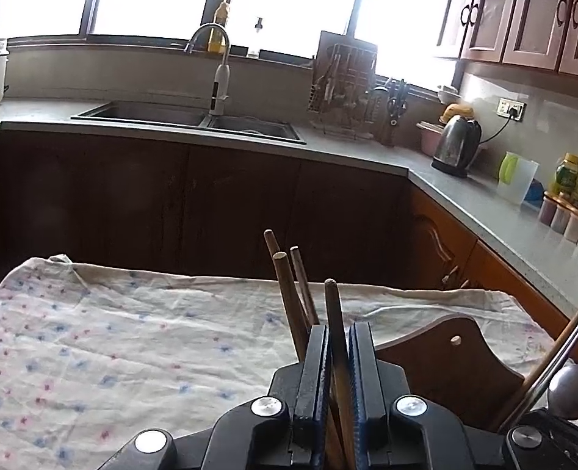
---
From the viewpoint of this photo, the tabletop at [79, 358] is 13.1 inches away.
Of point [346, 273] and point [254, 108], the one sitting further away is point [254, 108].
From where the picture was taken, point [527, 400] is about 7.4 inches away.
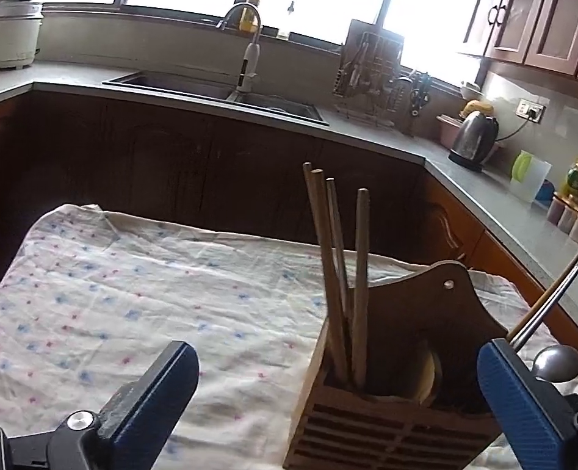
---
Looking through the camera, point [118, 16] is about 56.8 inches away.
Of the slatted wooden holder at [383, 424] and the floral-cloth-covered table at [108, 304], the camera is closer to the slatted wooden holder.
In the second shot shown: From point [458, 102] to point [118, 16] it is 67.8 inches.
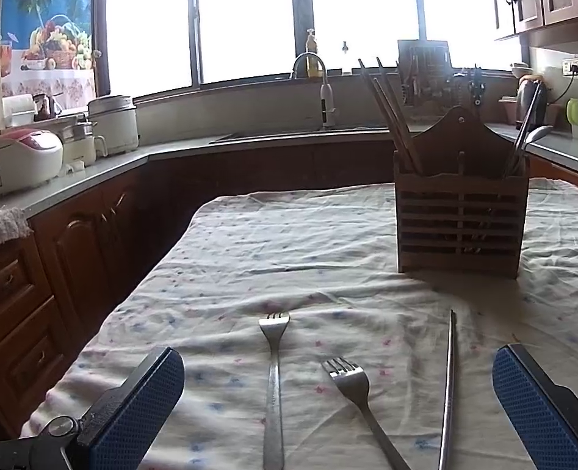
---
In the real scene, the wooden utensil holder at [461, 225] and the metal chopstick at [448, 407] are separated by 8.5 inches, point to point.
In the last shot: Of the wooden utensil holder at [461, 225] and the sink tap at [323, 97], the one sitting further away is the sink tap.
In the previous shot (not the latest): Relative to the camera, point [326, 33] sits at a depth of 66.1 inches.
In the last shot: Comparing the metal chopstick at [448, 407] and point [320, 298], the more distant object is point [320, 298].
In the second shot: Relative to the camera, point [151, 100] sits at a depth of 43.0 inches.
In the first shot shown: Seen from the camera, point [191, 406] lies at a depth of 12.4 inches.
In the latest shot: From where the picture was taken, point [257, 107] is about 77.1 inches away.
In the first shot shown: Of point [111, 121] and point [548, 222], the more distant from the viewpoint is point [111, 121].
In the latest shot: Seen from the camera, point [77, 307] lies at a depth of 41.1 inches.
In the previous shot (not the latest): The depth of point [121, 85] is 44.3 inches.
